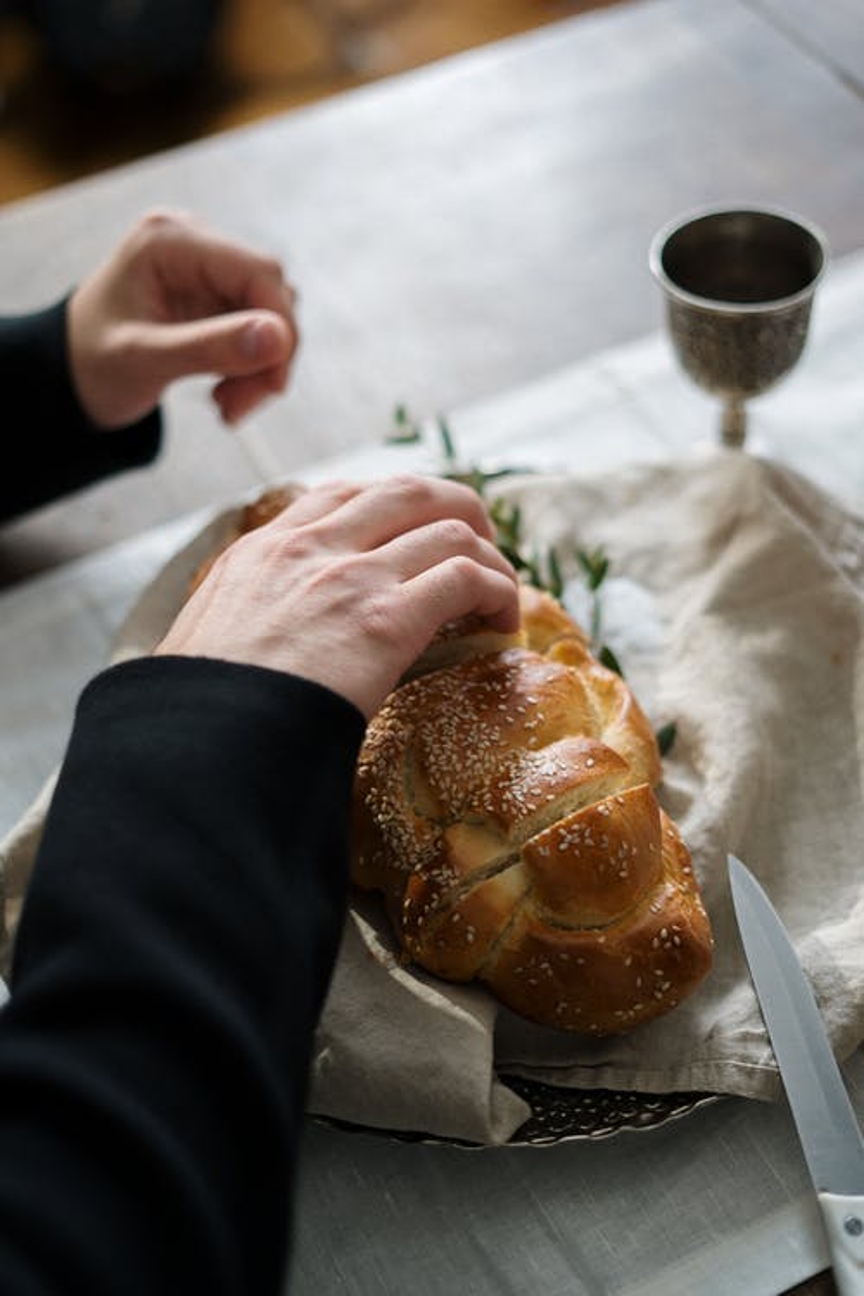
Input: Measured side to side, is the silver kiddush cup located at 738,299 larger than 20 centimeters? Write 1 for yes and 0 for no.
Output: 0
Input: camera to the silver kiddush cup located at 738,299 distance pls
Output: 102 centimeters
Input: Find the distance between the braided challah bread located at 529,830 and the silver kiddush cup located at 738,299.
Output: 32 centimeters
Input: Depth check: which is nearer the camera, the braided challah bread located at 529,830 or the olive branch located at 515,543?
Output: the braided challah bread
